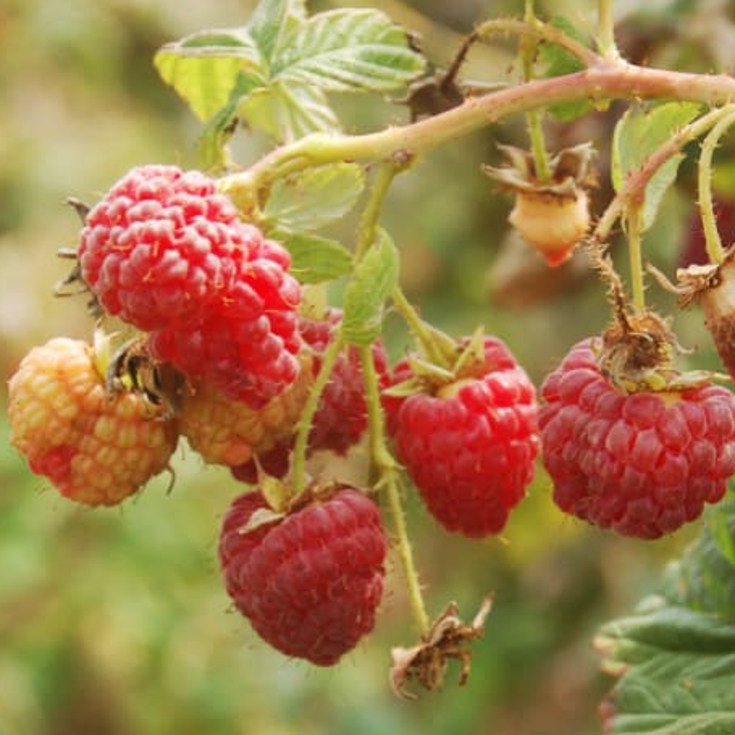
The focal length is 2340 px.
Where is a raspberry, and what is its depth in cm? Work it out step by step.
Position in the image: (194, 281)
Edge pixels: (110, 191), (288, 382)
Apparent size = √((288 − 110)² + (382 − 191)²) = 261 px
Actual size ≈ 2.5 cm
Depth = focal length × actual size ÷ apparent size = 2340 × 2.5 ÷ 261 = 22.4 cm
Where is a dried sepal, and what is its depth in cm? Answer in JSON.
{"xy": [732, 294], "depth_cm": 22.4}
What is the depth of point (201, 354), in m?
0.229
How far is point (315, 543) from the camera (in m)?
0.238
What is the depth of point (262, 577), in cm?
23.9
